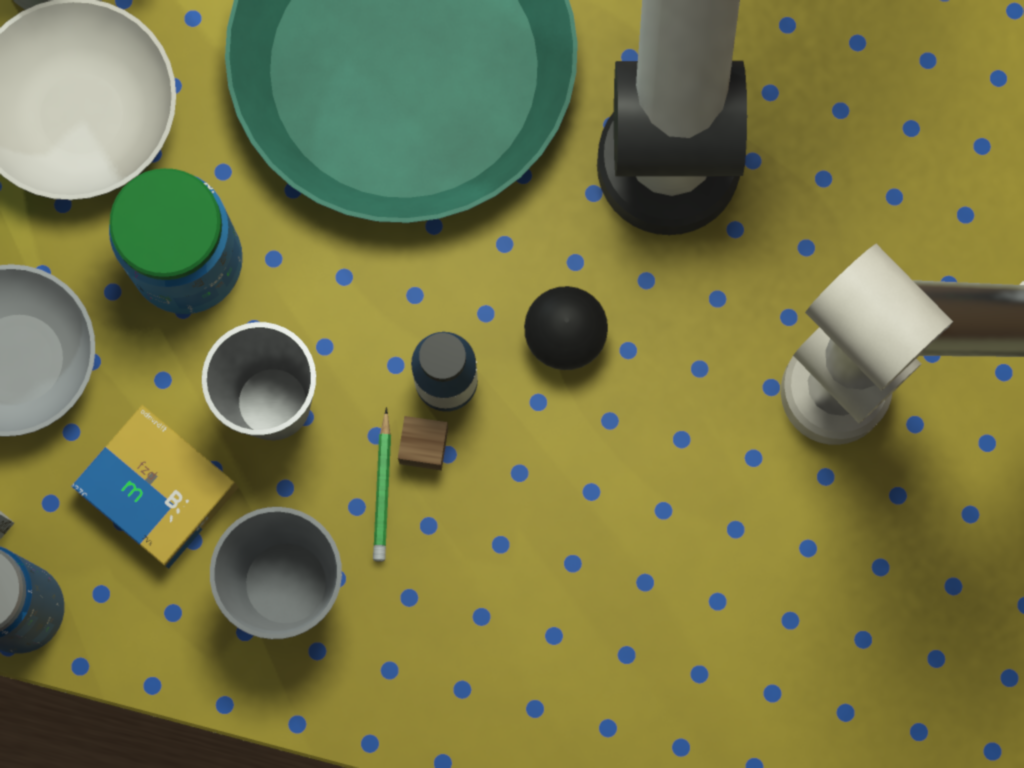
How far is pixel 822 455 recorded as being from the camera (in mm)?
1805

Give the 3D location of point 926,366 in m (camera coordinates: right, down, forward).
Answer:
(0.283, -0.012, 1.815)

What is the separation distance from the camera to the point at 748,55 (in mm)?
1851

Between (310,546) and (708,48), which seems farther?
(310,546)

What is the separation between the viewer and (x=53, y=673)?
5.845ft

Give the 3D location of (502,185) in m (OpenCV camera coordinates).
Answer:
(-0.006, -0.134, 1.790)

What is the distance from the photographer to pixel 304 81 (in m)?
1.845

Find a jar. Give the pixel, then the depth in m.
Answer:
(175, 240), 1.709 m

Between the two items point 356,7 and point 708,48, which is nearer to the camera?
point 708,48

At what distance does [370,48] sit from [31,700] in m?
0.835

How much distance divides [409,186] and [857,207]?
1.016ft

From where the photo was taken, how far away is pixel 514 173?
1795 mm

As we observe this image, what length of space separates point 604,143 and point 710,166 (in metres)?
0.129

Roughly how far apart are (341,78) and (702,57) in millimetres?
339

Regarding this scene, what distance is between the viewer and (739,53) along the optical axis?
6.074ft

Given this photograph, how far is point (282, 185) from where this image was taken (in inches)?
72.31

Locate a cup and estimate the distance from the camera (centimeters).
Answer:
(260, 380), 181.0 centimeters

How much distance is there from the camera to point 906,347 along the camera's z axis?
1.434 meters
